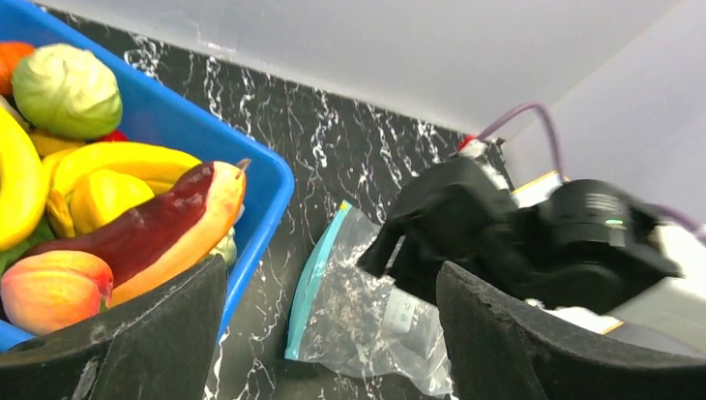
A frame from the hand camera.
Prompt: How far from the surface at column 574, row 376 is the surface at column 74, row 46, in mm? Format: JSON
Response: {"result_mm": 543}

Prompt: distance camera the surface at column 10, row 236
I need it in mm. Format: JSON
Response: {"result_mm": 323}

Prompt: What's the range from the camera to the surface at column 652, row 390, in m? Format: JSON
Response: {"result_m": 0.048}

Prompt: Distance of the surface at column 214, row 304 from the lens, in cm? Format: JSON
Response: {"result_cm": 13.2}

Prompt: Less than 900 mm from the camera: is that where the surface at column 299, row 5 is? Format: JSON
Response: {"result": true}

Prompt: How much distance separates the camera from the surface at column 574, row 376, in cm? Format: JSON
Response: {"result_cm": 6.2}

